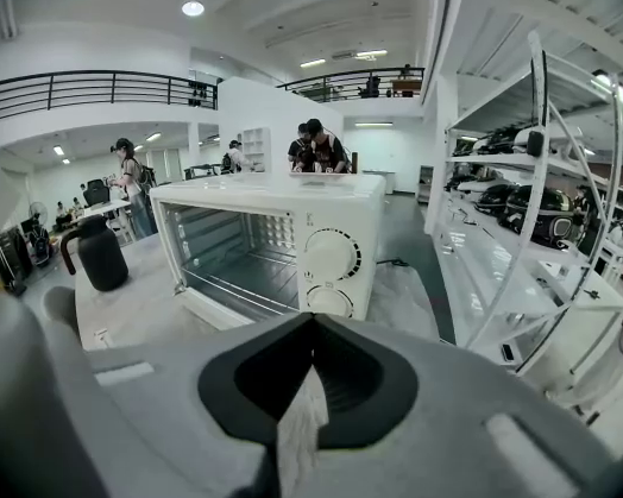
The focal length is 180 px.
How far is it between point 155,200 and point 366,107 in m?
5.337

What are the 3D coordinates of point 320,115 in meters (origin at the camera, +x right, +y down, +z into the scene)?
(0.182, -2.801, 3.185)

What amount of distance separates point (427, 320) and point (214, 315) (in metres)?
0.459

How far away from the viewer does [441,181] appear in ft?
6.719

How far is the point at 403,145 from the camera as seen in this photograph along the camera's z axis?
168.78 inches

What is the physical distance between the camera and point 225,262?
1.599ft

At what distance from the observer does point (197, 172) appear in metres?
3.904

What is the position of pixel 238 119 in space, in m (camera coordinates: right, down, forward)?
(-1.923, -3.283, 3.739)

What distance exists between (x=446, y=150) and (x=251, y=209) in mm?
2760

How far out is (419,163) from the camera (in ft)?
14.353

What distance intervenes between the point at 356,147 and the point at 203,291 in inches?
219.40

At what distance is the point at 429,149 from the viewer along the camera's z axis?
4048 millimetres

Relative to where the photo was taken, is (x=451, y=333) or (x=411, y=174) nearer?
(x=451, y=333)

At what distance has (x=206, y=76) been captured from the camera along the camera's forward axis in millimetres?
3515

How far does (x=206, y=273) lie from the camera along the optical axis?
0.429 metres

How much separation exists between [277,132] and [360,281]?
14.596ft

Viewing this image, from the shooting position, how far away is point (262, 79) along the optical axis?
4665mm

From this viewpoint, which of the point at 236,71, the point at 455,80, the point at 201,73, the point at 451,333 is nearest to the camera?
the point at 451,333

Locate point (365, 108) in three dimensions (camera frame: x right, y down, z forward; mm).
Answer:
(1446, -3688, 3801)

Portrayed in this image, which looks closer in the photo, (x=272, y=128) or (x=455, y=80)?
(x=455, y=80)

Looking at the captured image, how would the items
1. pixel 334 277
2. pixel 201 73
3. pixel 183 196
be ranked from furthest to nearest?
pixel 201 73 > pixel 183 196 > pixel 334 277

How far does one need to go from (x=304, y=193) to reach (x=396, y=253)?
7.403 feet

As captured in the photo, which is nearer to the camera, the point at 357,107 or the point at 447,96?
the point at 447,96
